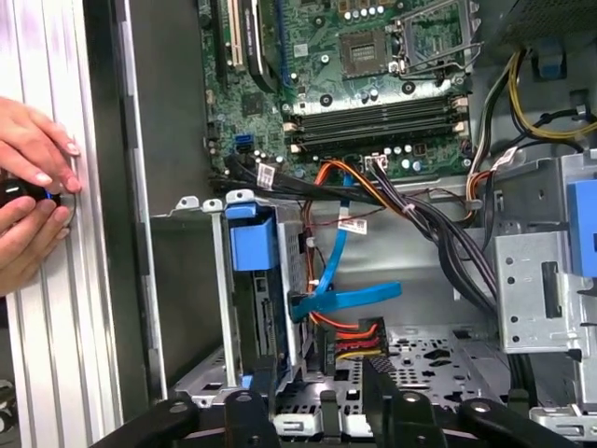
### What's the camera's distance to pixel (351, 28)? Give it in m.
0.341

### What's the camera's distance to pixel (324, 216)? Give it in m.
0.367

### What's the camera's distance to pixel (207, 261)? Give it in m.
0.351

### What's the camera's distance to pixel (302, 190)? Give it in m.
0.289

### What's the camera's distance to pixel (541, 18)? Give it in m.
0.254

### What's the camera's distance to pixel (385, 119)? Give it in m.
0.328

